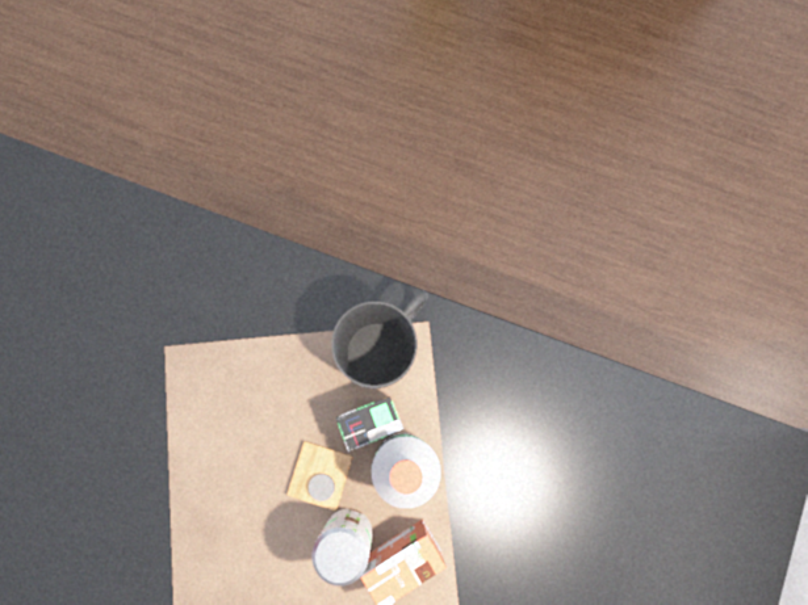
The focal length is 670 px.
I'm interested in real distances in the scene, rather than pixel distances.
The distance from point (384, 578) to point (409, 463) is 13.4 cm.
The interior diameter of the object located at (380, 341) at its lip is 8.5 cm.
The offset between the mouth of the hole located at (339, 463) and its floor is 0.5 cm.
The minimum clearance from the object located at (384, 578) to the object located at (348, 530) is 0.4 cm.
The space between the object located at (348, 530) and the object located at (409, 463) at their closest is 3.9 cm.
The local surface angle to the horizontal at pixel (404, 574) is 0°.
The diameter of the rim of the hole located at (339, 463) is 1.3 cm.
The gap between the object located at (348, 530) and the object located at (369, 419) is 6.8 cm.
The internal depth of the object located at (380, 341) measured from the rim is 10.5 cm.
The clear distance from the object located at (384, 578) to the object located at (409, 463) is 3.1 cm.
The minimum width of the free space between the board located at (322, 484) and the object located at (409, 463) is 2.6 cm.
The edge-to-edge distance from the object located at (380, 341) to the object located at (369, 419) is 1.0 cm.
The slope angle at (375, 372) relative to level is 0°.
